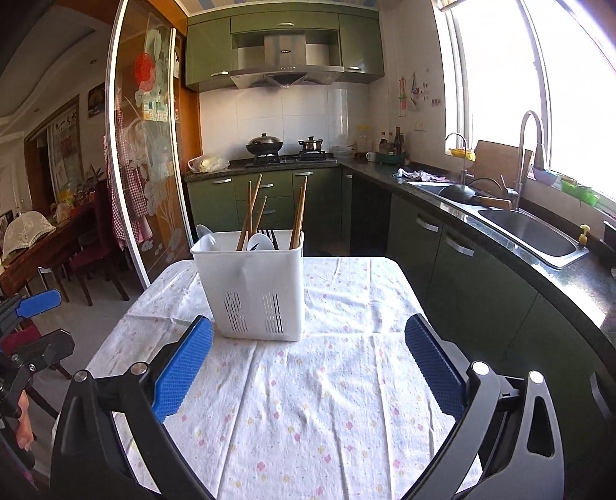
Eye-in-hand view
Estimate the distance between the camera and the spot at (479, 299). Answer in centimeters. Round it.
About 51 cm.

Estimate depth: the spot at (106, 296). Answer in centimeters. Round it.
About 155 cm.

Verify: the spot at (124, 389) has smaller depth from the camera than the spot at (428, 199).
Yes.

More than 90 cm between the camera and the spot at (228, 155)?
Yes.

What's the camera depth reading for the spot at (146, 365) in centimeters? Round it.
About 7 cm.

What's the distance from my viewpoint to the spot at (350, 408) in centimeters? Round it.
About 24 cm.

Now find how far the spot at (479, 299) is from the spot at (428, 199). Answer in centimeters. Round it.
About 40 cm.

